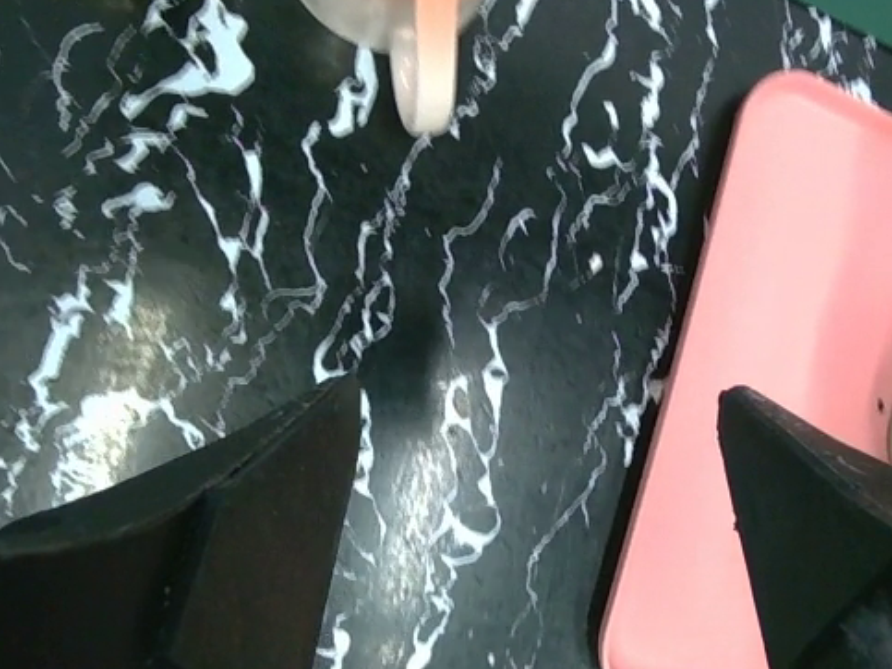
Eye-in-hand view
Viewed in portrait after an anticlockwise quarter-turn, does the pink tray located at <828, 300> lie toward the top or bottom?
top
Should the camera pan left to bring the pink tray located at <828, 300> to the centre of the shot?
no
